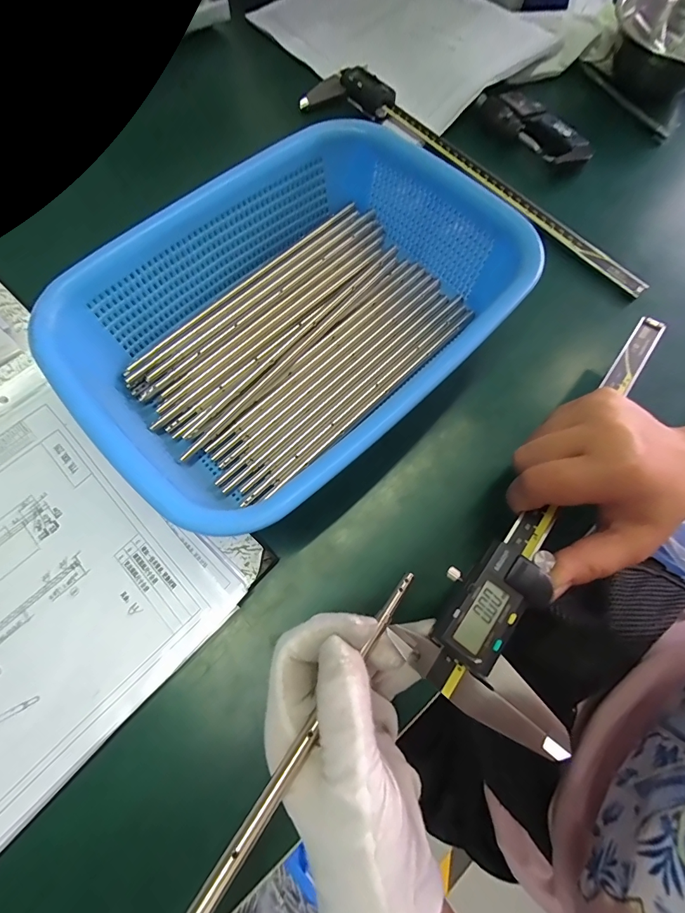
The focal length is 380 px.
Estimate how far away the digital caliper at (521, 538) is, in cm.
21.5
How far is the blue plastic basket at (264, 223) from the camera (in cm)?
26.3
